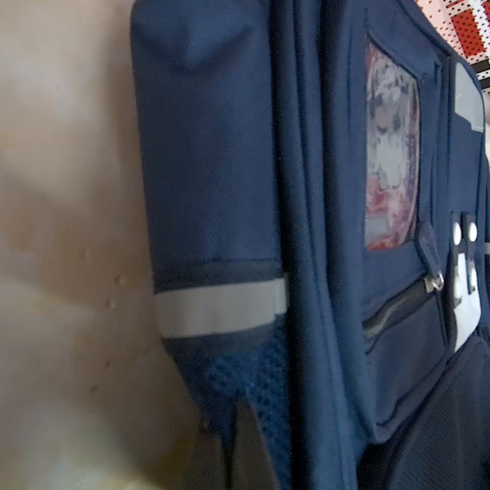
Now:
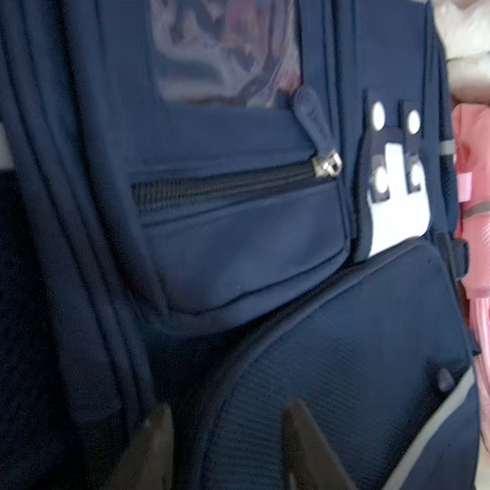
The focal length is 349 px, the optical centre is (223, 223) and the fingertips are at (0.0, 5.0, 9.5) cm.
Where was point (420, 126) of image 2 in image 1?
[476, 236]
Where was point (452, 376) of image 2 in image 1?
out of view
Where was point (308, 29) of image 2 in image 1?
[423, 174]
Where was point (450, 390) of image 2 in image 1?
out of view
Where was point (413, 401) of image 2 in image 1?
[479, 488]
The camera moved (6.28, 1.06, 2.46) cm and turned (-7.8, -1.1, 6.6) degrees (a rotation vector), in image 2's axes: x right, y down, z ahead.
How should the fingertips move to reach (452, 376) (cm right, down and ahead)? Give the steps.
Same point in image 1: out of view, so can't triangulate
Depth by eye: about 21.5 cm
Right of the camera: about 14.1 cm
Down from the camera: about 8.9 cm
From the fingertips = (right, down, depth) - fingertips = (14.1, 8.9, 21.5) - (0.0, 5.0, 9.5) = (14.1, 3.9, 12.0) cm
Would the fingertips close on that exact spot? no
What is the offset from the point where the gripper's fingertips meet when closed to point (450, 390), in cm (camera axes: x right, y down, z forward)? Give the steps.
Same point in image 1: out of view, so can't triangulate
Depth by eye: about 20.8 cm
Right of the camera: about 13.5 cm
Down from the camera: about 9.3 cm
From the fingertips = (right, down, depth) - fingertips = (13.5, 9.3, 20.8) - (0.0, 5.0, 9.5) = (13.5, 4.3, 11.3) cm
Would the fingertips close on that exact spot? no
